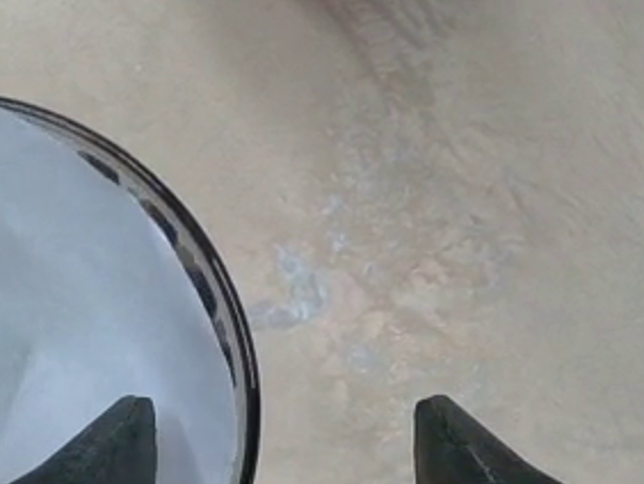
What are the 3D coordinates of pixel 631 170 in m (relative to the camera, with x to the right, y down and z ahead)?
(0.125, -0.028, 0.371)

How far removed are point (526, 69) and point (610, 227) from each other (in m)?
0.07

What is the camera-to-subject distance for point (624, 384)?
37.4 cm

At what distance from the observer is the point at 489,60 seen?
36.3cm

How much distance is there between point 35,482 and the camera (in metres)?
0.10

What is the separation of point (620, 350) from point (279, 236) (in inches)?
5.86

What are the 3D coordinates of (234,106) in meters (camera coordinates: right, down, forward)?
(-0.034, -0.052, 0.353)

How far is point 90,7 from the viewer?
34.7cm

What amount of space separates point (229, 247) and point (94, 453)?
24.5 cm

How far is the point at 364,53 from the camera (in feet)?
1.17

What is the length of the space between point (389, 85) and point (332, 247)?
0.07 meters

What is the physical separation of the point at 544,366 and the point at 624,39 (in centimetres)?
13.5

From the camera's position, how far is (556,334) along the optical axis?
0.37 meters

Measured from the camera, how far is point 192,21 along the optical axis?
351 mm

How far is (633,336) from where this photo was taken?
37.4 centimetres

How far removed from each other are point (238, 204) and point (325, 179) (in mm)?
36

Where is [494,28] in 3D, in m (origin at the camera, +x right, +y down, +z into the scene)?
(0.067, -0.083, 0.363)

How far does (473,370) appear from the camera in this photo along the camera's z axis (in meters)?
0.37
